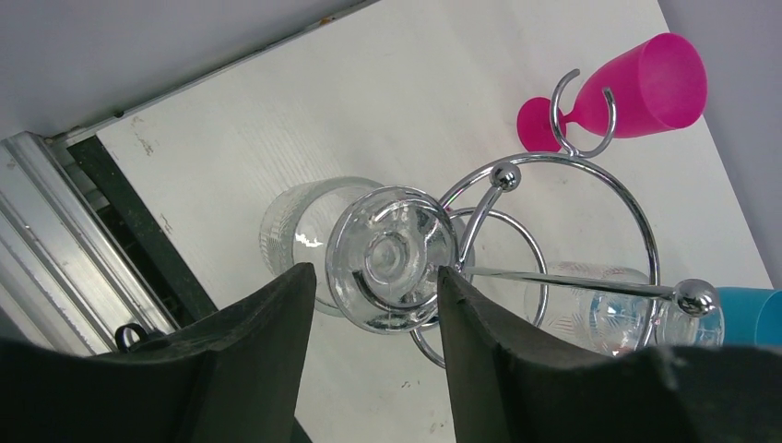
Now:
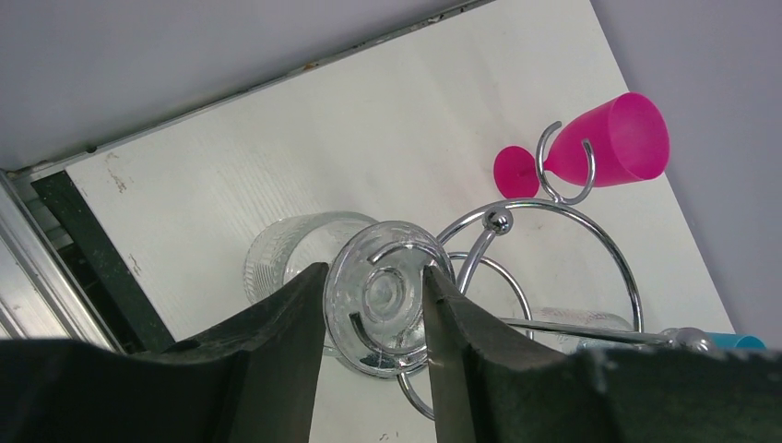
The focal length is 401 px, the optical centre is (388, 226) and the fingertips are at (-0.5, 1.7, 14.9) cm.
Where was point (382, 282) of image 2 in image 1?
[385, 246]
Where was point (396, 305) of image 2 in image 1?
[400, 266]
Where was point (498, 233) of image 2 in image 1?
[505, 190]
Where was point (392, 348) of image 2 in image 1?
[401, 303]
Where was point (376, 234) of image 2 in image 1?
[376, 201]
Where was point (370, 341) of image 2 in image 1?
[376, 298]
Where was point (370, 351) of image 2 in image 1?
[376, 309]
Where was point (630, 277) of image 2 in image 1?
[648, 232]
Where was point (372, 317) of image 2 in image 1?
[376, 279]
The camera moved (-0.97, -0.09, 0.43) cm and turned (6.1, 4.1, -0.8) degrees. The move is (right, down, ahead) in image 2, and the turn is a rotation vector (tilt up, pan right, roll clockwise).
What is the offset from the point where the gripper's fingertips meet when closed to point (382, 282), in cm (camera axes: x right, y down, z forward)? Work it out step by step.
Same point in image 1: (385, 246)
Lens distortion: small
Corrected for the turn = (385, 246) rotated by (-6.1, -4.1, 0.8) degrees = (355, 289)
Shift in x = 355 − 382 = -27 px
Pixels from centre = 355 − 388 = -33 px
Depth = (focal length × move right − pixels from centre × move ahead) ÷ shift = (401 × (-0.97) − (-33) × 0.43) ÷ (-27) = (-388.97 − (-14.19)) ÷ (-27) = -374.78 ÷ (-27) = 13.9 cm
Right of the camera = (x − centre x) × depth ÷ focal length = (382 − 388) × 13.9 ÷ 401 = -0.2 cm
Down from the camera = (y − centre y) × depth ÷ focal length = (282 − 226) × 13.9 ÷ 401 = 1.9 cm
Offset = (right, down, depth) − fingertips = (-0.2, 1.9, 13.9) − (-0.5, 1.7, 14.9) = (0.3, 0.2, -1.0) cm
Would the fingertips close on that exact spot? yes
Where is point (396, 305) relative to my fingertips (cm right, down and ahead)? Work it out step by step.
Same point in image 1: (400, 266)
Lens distortion: small
Corrected for the turn = (400, 266) rotated by (-6.1, -4.1, 0.8) degrees = (370, 310)
Shift in x = 370 − 396 = -26 px
Pixels from centre = 370 − 388 = -18 px
Depth = (focal length × move right − pixels from centre × move ahead) ÷ shift = (401 × (-0.97) − (-18) × 0.43) ÷ (-26) = (-388.97 − (-7.74)) ÷ (-26) = -381.23 ÷ (-26) = 14.7 cm
Right of the camera = (x − centre x) × depth ÷ focal length = (396 − 388) × 14.7 ÷ 401 = 0.3 cm
Down from the camera = (y − centre y) × depth ÷ focal length = (305 − 226) × 14.7 ÷ 401 = 2.9 cm
Offset = (right, down, depth) − fingertips = (0.3, 2.9, 14.7) − (-0.5, 1.7, 14.9) = (0.8, 1.2, -0.2) cm
Would the fingertips close on that exact spot? yes
